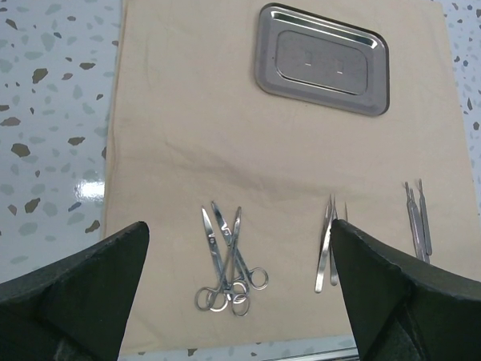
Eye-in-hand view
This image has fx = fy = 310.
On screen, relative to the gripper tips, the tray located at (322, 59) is higher.
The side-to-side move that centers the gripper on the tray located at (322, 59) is 12 centimetres right.
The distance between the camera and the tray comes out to 53 centimetres.
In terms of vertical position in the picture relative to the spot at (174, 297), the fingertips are further up.
